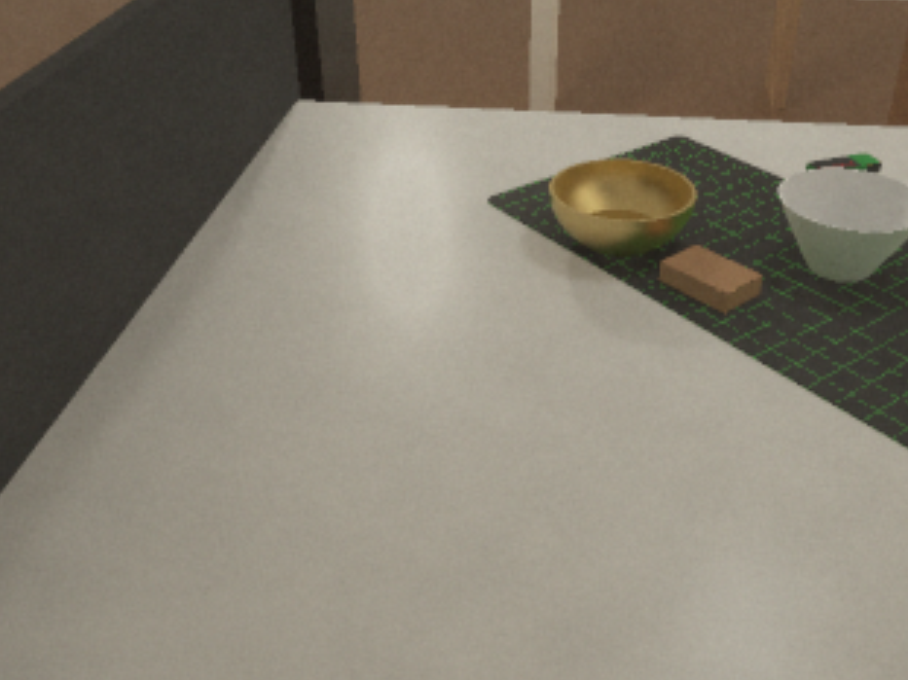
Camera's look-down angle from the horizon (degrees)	33 deg
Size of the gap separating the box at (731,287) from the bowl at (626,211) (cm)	2 cm
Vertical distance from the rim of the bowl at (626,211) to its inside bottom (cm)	4 cm
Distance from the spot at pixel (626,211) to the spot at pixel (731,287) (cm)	18 cm
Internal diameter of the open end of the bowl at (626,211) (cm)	13 cm
